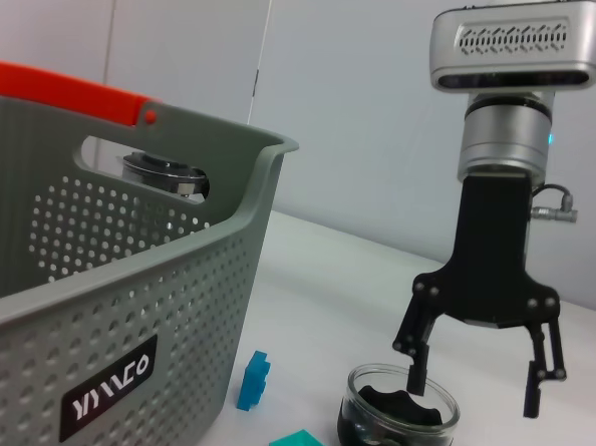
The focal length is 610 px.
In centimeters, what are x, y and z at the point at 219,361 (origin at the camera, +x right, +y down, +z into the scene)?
(-4.7, 8.3, 36.5)

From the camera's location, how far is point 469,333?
66.3cm

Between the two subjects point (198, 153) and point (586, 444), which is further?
point (586, 444)

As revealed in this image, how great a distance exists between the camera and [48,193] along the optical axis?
0.466 m

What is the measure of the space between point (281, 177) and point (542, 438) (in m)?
0.590

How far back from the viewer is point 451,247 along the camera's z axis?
889 millimetres

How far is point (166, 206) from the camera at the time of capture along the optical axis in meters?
0.442

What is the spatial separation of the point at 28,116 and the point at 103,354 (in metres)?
0.282

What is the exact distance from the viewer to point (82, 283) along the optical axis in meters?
0.205

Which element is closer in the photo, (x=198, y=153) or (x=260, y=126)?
(x=198, y=153)

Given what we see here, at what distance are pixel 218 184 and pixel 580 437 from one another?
36.0 cm

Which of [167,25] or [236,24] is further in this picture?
[236,24]

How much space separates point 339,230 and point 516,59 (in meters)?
0.612

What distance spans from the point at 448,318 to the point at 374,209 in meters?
0.272

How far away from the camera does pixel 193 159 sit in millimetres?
423

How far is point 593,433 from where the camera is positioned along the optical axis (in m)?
0.513

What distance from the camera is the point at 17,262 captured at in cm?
47.7

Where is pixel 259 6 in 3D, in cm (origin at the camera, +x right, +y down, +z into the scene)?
(-5.7, -31.9, 90.3)

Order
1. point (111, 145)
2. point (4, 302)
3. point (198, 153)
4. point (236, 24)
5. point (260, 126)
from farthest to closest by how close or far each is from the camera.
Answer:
point (260, 126) → point (236, 24) → point (111, 145) → point (198, 153) → point (4, 302)

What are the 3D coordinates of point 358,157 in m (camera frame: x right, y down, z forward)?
(0.092, -0.099, 0.922)

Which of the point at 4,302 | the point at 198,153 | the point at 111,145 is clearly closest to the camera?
the point at 4,302

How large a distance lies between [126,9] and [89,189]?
9.97 inches

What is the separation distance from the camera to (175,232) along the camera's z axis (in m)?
0.441
